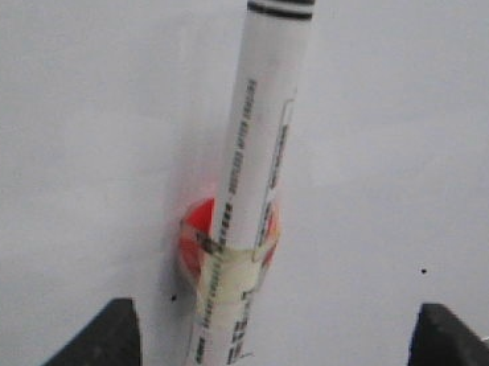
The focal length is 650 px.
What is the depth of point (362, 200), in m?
0.208
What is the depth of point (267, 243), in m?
0.177
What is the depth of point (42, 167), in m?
0.164
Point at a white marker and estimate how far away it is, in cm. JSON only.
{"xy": [280, 1], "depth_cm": 14.4}
